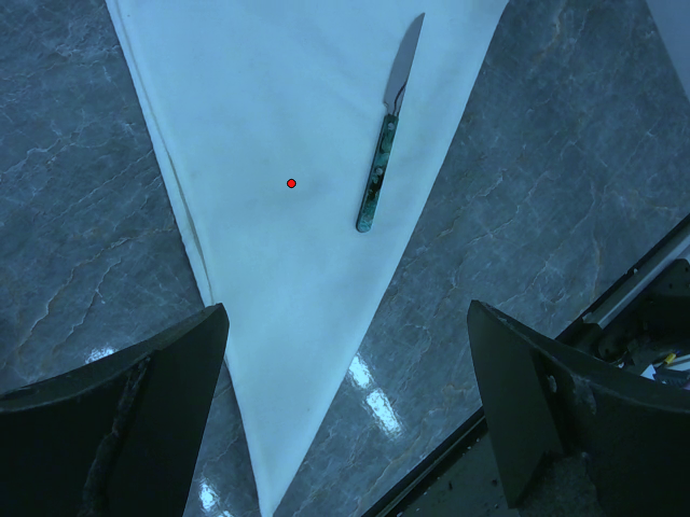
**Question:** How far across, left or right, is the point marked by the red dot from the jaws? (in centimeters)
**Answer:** 4.8 to the left

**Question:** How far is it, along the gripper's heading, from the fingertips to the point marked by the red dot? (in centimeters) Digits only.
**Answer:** 19.7

